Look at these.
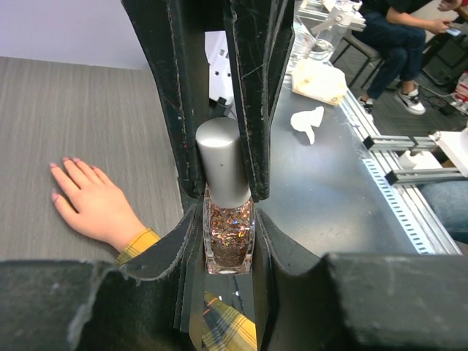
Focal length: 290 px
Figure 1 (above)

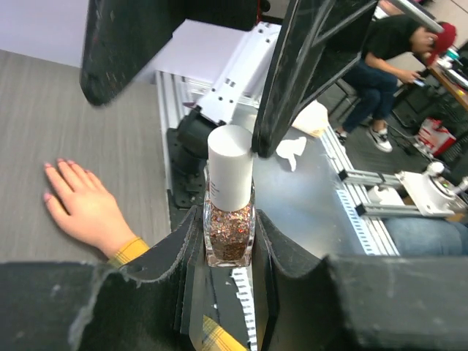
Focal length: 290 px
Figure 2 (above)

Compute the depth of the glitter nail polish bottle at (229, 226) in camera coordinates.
~0.107m
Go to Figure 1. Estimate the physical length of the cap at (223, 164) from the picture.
~0.031m
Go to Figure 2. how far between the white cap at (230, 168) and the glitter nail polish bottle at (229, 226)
~0.029m
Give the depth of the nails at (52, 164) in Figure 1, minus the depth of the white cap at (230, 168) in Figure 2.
0.356m
